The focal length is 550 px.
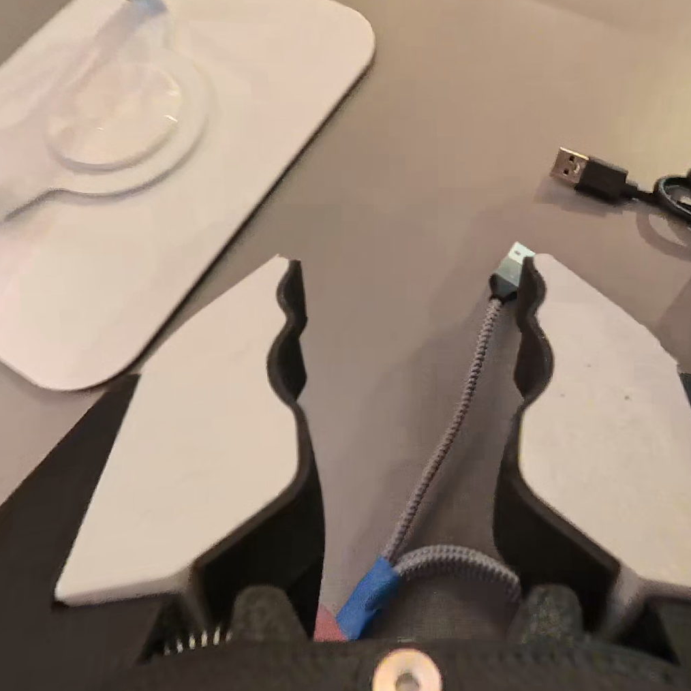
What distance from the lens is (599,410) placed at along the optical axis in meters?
0.080

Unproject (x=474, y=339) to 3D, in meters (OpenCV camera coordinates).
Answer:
(0.051, -0.003, 0.209)

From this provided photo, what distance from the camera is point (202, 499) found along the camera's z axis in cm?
7.4

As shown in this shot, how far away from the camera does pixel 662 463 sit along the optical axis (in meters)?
0.071

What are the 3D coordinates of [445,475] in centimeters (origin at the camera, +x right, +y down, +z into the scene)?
(3.6, 4.6, 19.5)

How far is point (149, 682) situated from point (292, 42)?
283 mm

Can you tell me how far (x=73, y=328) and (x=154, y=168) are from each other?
77 mm

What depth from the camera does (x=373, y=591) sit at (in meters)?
0.177

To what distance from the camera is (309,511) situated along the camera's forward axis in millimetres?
77

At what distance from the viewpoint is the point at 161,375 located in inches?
3.71

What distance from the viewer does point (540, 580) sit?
0.235 ft

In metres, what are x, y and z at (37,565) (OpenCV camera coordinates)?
(-0.035, 0.025, 0.069)

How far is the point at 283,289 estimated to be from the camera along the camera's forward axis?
0.372 feet

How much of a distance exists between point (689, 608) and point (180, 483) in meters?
0.062

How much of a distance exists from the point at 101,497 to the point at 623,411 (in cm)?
7.3

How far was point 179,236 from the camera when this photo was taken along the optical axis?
9.58 inches
